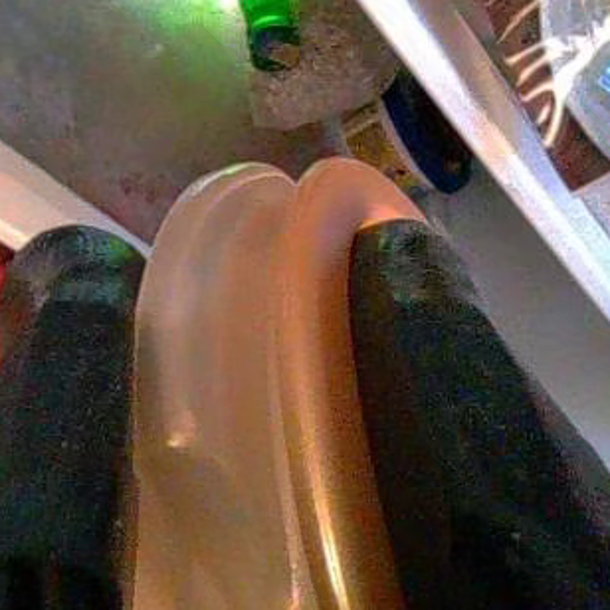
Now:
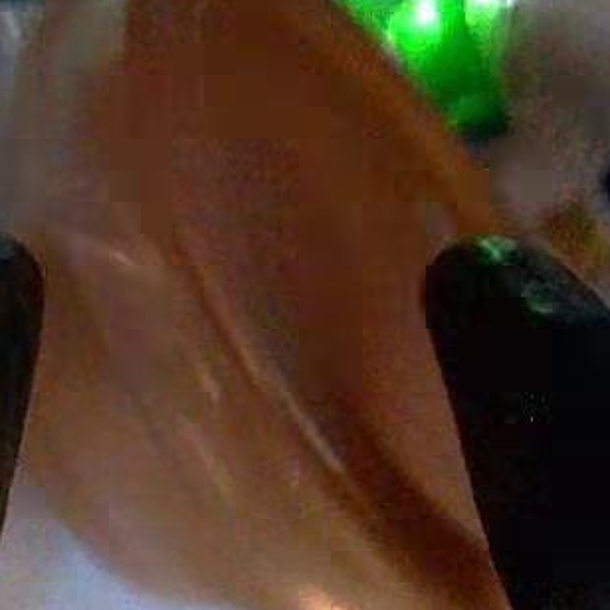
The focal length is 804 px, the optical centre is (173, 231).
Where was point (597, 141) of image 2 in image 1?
[368, 64]
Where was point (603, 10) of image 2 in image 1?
out of view
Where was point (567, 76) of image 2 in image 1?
[347, 11]
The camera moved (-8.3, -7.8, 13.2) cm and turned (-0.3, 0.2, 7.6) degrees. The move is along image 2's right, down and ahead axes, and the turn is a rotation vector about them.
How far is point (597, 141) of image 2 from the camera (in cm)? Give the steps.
Same point in image 1: (368, 64)
Lens distortion: small
Corrected for the turn = (368, 64) rotated by (0.3, -0.2, -7.6) degrees = (341, 36)
Disparity in x = 341 - 597 = -256 px
Pixels from centre = 341 - 173 = 168 px
Depth = (focal length · move right - pixels from centre · move ahead) / disparity = (804 · (-8.3) - 168 · 13.2) / (-256) = (-6673.2 - 2217.6) / (-256) = -8890.8 / (-256) = 34.7 cm
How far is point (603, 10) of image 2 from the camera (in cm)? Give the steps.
Same point in image 1: out of view, so can't triangulate
Estimated depth ≈ 33.8 cm
